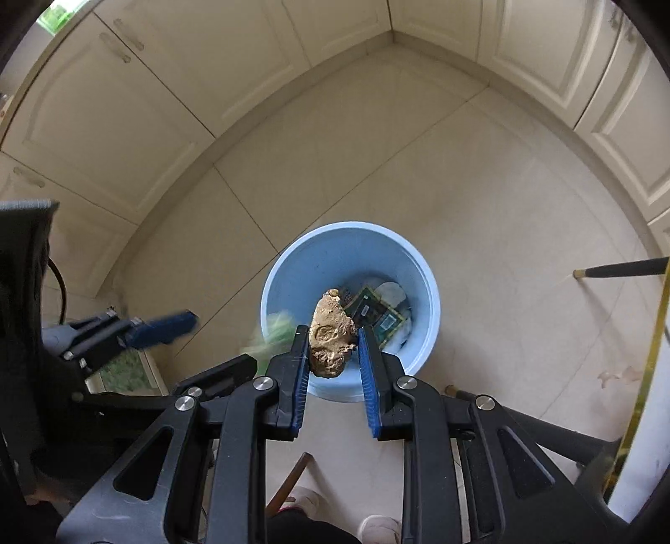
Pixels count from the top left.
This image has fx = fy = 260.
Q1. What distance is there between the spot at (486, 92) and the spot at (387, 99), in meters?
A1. Looks like 0.287 m.

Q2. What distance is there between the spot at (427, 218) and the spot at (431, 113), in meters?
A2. Looks like 0.291 m.

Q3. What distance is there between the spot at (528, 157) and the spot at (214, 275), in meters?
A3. Looks like 0.773 m.

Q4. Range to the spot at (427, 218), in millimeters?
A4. Close to 448 mm.

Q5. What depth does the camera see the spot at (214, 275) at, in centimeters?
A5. Close to 54.3 cm.

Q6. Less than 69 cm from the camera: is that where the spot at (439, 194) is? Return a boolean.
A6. True

